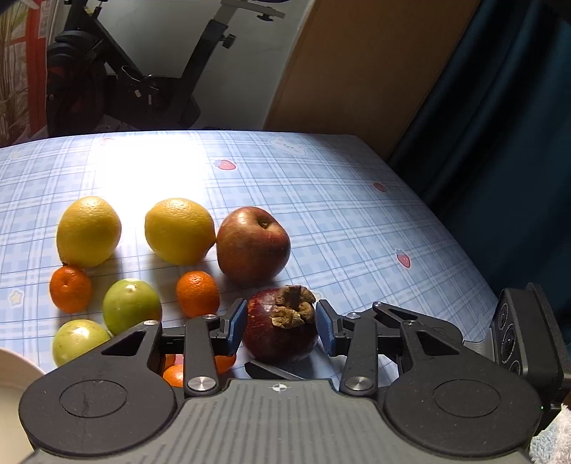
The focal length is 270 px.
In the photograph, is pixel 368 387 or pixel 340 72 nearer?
pixel 368 387

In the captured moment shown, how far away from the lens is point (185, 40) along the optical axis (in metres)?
0.843

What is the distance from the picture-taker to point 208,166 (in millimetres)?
327

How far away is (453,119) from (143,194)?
0.623 m

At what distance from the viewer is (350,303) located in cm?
25.6

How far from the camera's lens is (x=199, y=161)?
0.328m

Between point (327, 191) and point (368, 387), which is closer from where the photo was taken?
point (368, 387)

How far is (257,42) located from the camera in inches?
35.00

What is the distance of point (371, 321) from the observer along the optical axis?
10.0cm

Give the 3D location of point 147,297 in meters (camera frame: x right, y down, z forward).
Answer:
(-0.085, 0.037, 0.156)

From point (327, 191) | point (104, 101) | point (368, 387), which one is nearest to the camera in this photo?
point (368, 387)

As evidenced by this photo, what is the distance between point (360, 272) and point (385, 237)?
89 millimetres

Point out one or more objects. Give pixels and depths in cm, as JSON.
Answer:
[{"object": "tablecloth", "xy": [339, 213], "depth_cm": 34.6}, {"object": "mangosteen", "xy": [281, 336], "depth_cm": 14.7}, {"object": "red apple", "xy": [253, 245], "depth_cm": 19.8}]

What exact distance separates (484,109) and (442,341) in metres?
0.574

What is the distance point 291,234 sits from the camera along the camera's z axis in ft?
0.959

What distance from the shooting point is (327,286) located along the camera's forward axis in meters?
0.261

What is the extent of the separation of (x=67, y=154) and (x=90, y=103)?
79.2cm

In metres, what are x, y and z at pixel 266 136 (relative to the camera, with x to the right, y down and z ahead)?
(-0.022, -0.178, 0.434)
